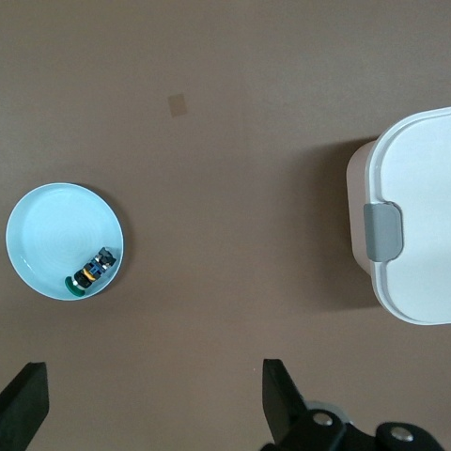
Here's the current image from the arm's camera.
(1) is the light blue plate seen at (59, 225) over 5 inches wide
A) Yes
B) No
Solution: A
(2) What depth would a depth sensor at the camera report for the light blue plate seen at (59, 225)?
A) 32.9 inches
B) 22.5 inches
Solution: B
